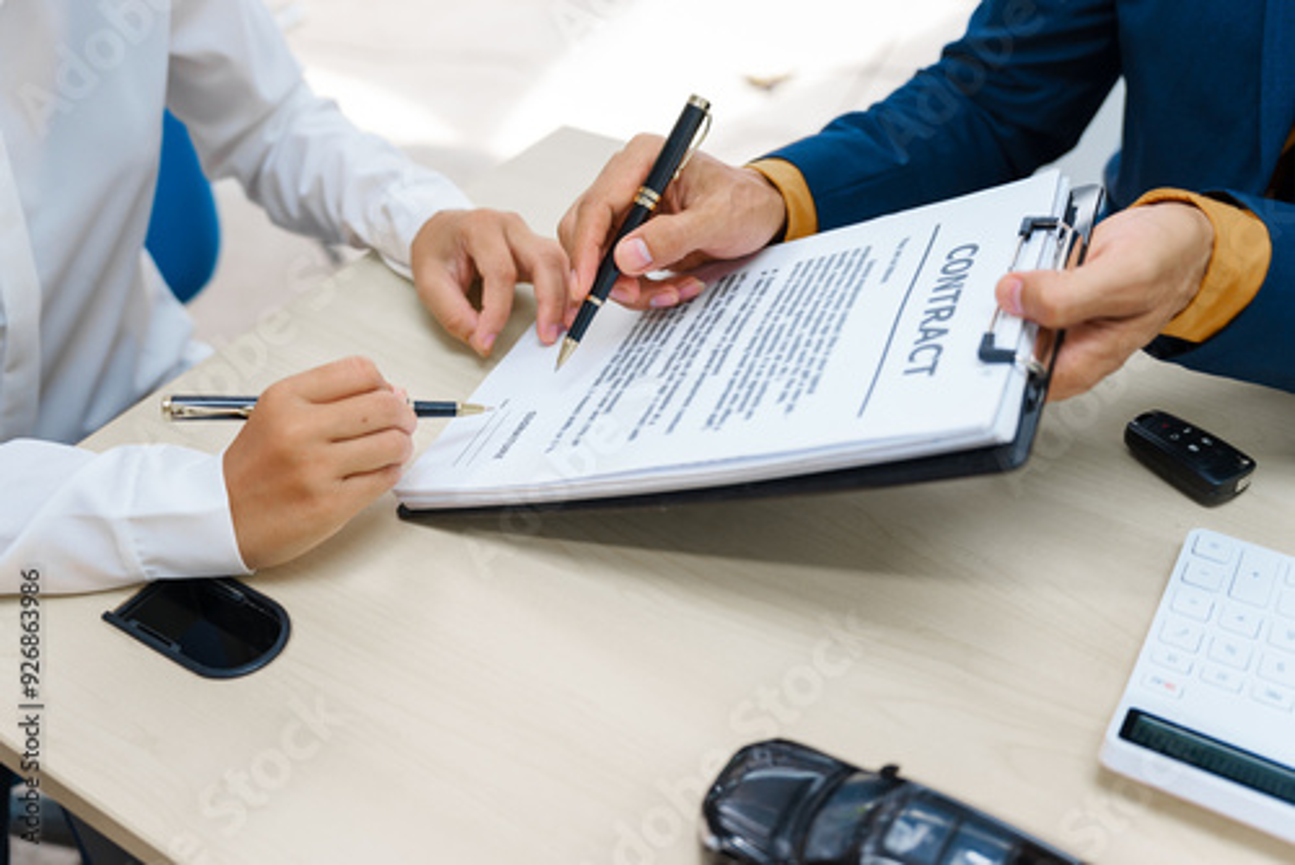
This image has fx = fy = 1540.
Query: Tell me how far into the scene the black car key fob located at [1190, 457] sits, measured from the camera. Answer in a sentence.
Result: The distance between the lens and the black car key fob located at [1190, 457] is 68.0 cm.
Query: What's the grasp width for the black ballpoint pen located at [249, 402]? Answer in a sentence.
Result: The black ballpoint pen located at [249, 402] is approximately 1.0 cm in width.
Query: How far off is the contract document located at [770, 366] from whoever took this picture? Answer in a sentence.
Result: The camera is separated from the contract document located at [770, 366] by 63.9 cm.
Query: Sanity check: how long is the clipboard located at [887, 470] really? Answer in a sentence.
Result: From one end to the other, the clipboard located at [887, 470] is roughly 26.1 cm.
Query: I'm curious how long the contract document located at [770, 366] is. Answer in a sentence.
Result: Lengthwise, the contract document located at [770, 366] comes in at around 29.2 cm.
Query: What does the black ballpoint pen located at [249, 402] measure lengthwise? Answer in a sentence.
Result: Judging from the image, the black ballpoint pen located at [249, 402] is about 14.5 cm long.
